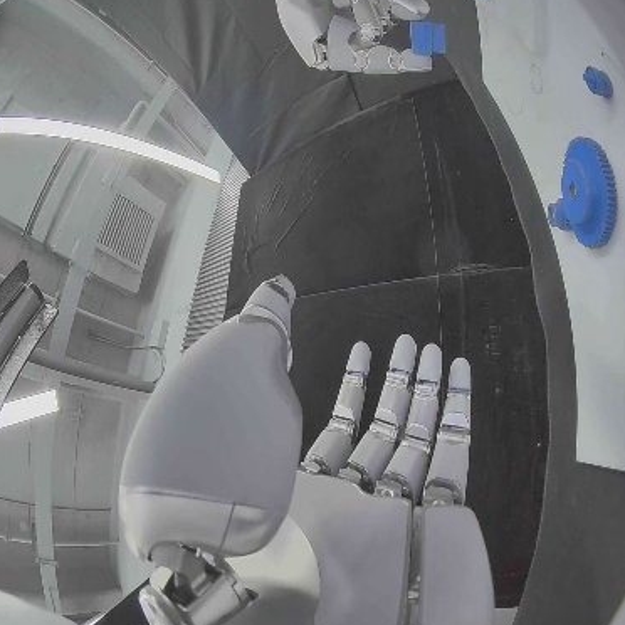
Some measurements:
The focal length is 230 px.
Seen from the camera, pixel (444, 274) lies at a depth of 0.627 m.
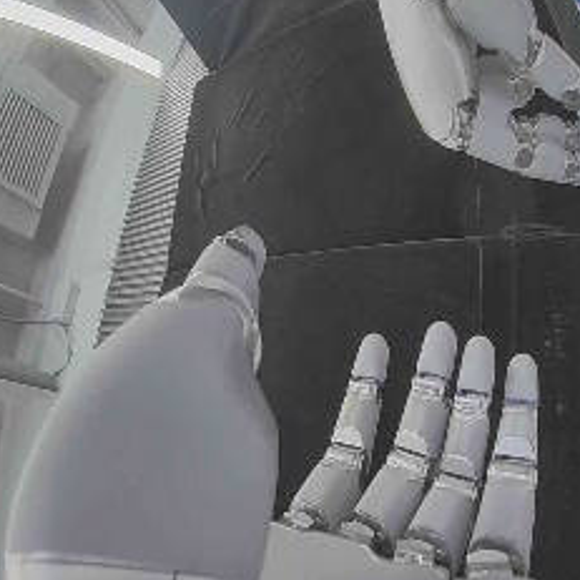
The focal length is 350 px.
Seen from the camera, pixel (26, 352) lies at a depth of 1.925 m.
